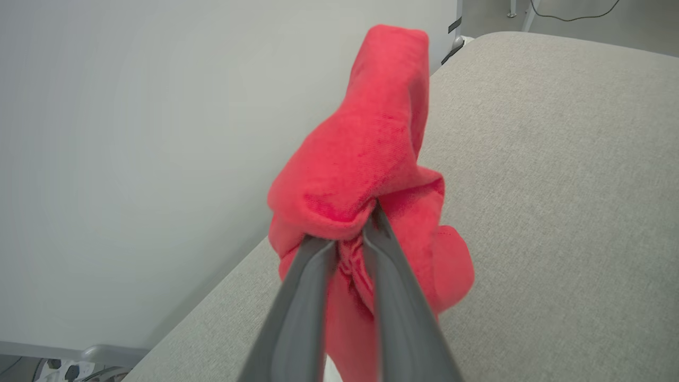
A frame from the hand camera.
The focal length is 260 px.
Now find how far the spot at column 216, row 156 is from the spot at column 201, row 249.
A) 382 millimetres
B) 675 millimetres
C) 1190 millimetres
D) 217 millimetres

D

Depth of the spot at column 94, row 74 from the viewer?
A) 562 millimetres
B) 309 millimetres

B

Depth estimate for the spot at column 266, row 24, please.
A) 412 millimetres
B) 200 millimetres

A

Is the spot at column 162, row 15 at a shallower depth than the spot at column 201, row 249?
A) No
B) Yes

B

